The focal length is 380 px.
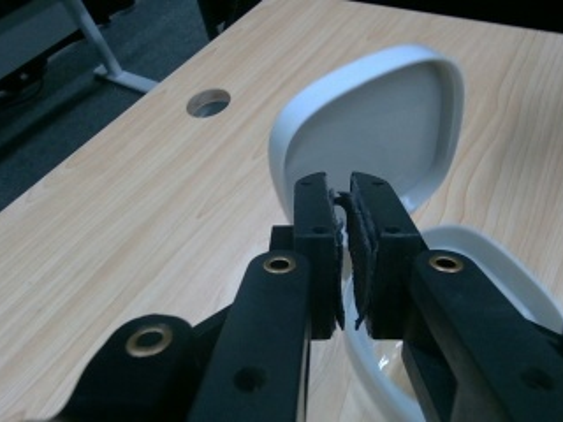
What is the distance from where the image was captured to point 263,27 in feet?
1.641

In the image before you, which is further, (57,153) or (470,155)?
(57,153)

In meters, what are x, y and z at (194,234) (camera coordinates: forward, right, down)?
(0.318, -0.070, 0.019)

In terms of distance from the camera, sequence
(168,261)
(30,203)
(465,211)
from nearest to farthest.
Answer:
(465,211) < (168,261) < (30,203)

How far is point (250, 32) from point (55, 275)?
362 mm

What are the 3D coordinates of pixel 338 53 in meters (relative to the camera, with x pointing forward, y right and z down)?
(0.436, 0.067, -0.182)

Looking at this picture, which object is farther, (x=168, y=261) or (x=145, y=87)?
(x=145, y=87)

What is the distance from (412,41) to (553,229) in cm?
27.0

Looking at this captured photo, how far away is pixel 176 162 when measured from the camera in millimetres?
374

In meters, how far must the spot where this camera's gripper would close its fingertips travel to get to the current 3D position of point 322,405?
0.160

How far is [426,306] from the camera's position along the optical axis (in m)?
0.068

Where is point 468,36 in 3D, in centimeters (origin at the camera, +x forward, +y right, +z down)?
(41.2, 21.1, -19.7)

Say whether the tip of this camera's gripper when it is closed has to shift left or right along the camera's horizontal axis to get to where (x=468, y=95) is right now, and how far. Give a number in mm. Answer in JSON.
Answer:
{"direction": "right", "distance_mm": 163}

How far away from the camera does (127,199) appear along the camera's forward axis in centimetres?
35.7

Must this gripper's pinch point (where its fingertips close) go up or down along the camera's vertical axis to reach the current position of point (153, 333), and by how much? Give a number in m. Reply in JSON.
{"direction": "down", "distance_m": 0.018}

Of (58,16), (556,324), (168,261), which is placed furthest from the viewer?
(58,16)

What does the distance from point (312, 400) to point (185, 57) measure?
152.9 centimetres

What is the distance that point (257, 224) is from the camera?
31.2 centimetres

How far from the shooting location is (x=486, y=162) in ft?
0.999

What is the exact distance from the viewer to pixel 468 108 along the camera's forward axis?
346mm

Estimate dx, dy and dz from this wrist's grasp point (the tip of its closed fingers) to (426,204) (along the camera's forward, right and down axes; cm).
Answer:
(18.0, 9.5, -0.7)

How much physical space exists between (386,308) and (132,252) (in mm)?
276

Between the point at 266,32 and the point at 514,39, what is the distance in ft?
0.957

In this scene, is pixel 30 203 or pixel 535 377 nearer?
pixel 535 377

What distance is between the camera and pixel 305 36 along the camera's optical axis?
1.541 ft

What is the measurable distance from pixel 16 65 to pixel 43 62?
0.376m

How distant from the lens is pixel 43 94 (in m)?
1.674
